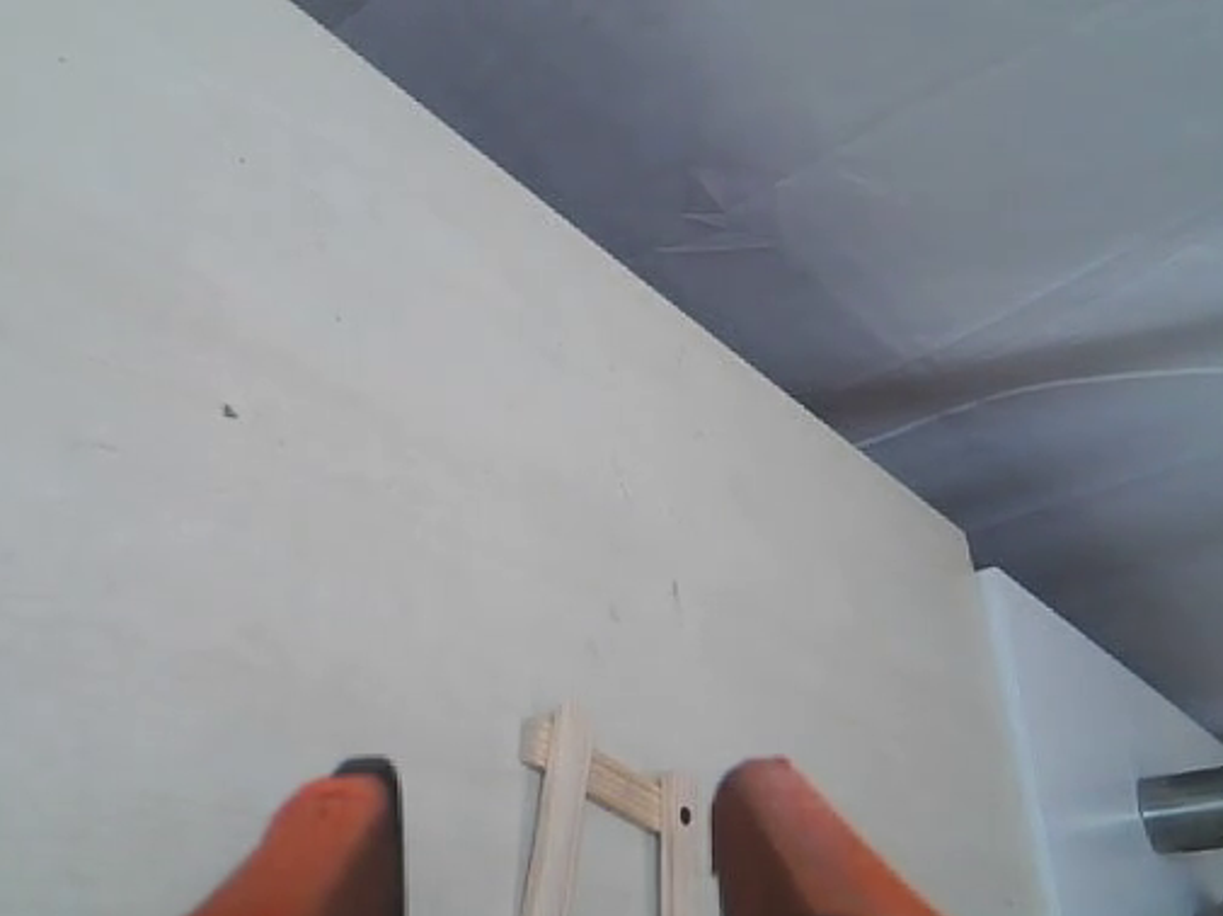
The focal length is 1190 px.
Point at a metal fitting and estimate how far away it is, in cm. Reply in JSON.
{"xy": [1199, 810], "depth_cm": 110.6}
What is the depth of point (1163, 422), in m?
0.995
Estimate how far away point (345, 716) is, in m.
0.394
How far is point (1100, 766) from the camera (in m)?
1.073
